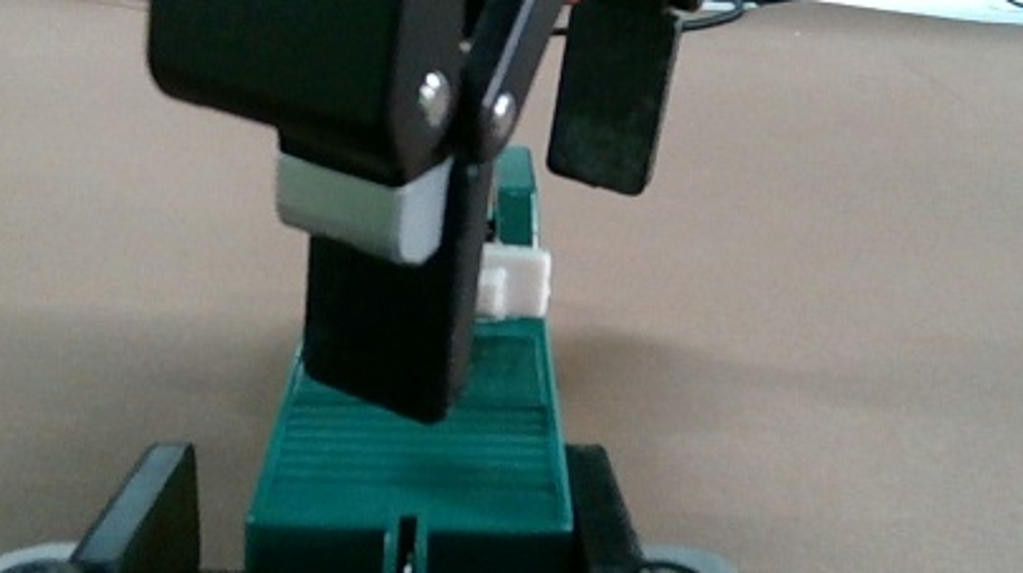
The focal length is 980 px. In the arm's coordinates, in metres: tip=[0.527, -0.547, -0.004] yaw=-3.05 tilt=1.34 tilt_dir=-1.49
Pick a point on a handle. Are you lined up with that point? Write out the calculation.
Handle: at (516, 281)
Spot straight below the gripper: (392, 537)
Gap right in the picture ≈ 0.020 m
Gap up in the picture ≈ 0.005 m
Picture right, in the arm's axes = (cos(yaw), sin(yaw)) = (cos(-3.05), sin(-3.05)) = (-0.996, -0.091)
Picture up, in the arm's axes = (-sin(yaw), cos(yaw)) = (0.091, -0.996)
Move = gap right * picture right + gap up * picture up = 0.020 * (-0.996, -0.091) + 0.005 * (0.091, -0.996) = (-0.019, -0.007) m
New position = tip + move = (0.527, -0.547) + (-0.019, -0.007) = (0.508, -0.554) m
Distance to move = sqrt((-0.019)^2 + (-0.007)^2) = 0.02025 m
Lined up (within 0.02 m)? 0.02025 >= 0.02, so no
